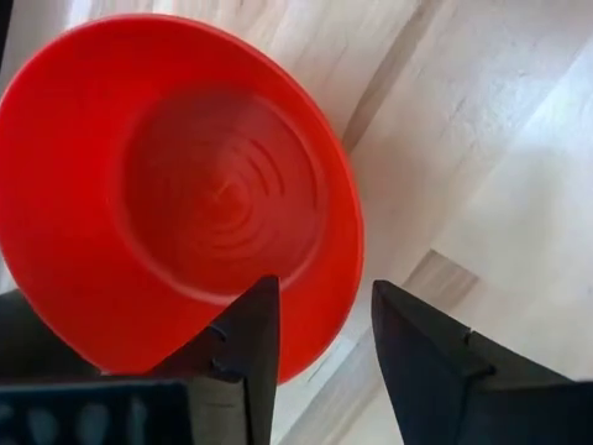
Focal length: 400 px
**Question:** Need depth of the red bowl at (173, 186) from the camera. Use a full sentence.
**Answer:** The red bowl at (173, 186) is at a depth of 0.16 m.

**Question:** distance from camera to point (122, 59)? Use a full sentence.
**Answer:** Looking through the camera, point (122, 59) is about 0.12 m away.

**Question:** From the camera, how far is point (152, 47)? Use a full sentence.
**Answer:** The distance between the lens and point (152, 47) is 0.11 m.

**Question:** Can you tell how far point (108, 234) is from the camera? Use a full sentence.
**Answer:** Along the camera's viewing axis, point (108, 234) is 0.16 m out.

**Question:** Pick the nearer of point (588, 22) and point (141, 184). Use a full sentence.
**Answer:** When point (588, 22) and point (141, 184) are compared by distance to the camera, the closer is point (588, 22).

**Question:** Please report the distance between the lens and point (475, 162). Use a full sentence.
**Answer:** From where the picture was taken, point (475, 162) is about 0.14 m away.

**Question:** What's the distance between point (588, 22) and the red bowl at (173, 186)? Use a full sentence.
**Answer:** The estimated distance from the red bowl at (173, 186) to point (588, 22) is 0.15 m.

